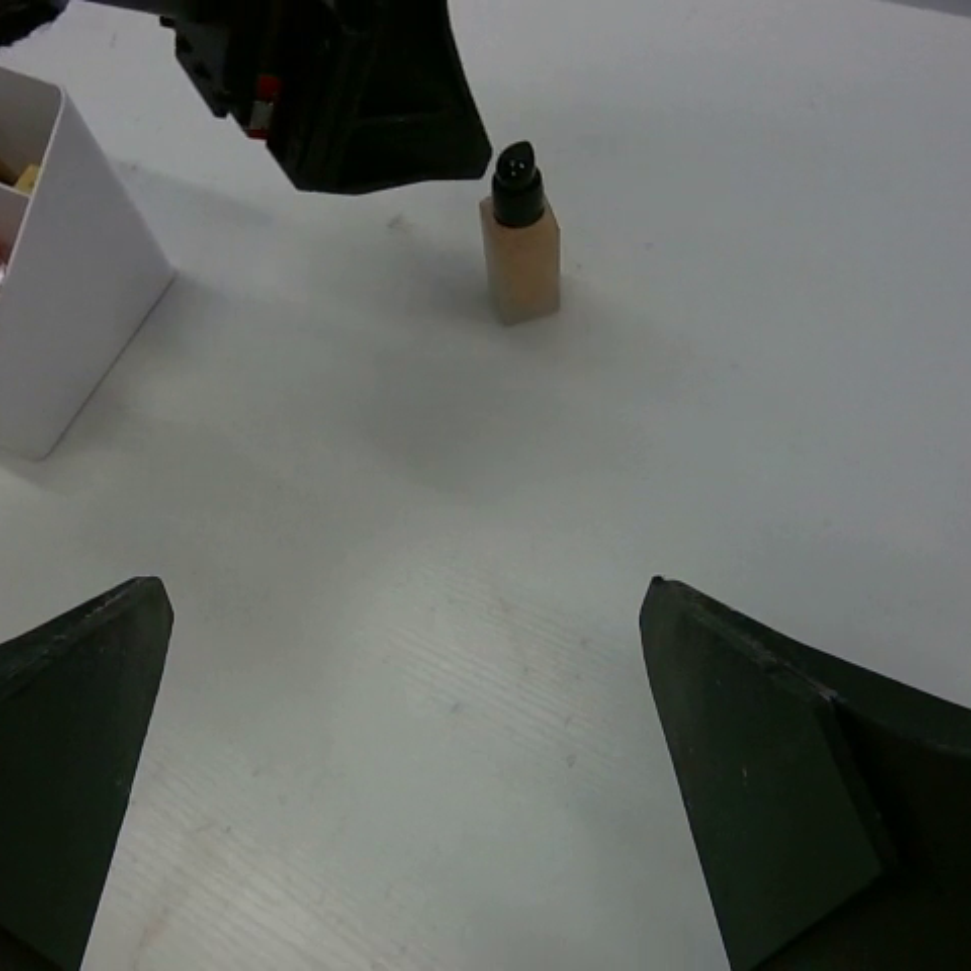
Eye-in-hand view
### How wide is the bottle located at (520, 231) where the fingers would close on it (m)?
0.033 m.

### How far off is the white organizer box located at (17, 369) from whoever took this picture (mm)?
392 mm.

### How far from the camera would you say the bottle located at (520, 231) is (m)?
0.360 m.

